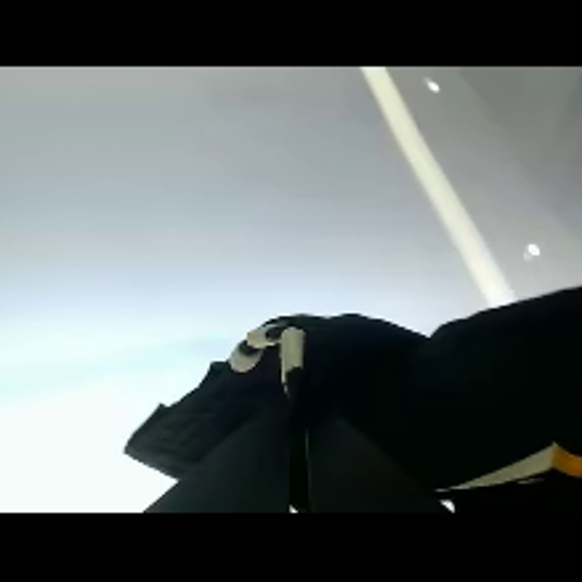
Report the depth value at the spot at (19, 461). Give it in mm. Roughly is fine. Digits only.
378
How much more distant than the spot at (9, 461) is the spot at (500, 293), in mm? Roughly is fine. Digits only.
163
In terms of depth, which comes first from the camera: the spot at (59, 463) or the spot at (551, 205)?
spot at (59, 463)
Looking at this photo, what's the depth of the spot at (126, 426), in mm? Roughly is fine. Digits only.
403
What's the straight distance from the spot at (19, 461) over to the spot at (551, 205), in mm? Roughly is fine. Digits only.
512
